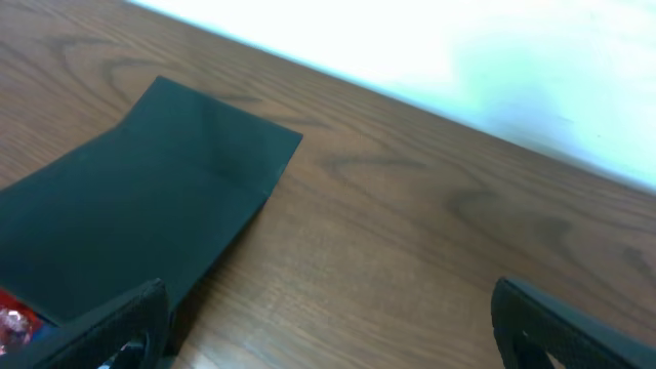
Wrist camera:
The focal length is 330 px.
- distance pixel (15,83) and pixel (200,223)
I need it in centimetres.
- About 33.1cm apart.
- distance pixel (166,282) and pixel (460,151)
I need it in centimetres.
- About 30.8cm apart.
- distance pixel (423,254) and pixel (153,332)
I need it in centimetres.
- About 26.9cm apart.
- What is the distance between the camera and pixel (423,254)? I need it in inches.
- About 12.5in from the camera.
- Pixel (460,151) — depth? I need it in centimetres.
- 35.5cm from the camera.
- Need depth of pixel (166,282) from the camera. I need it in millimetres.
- It's about 261mm away.
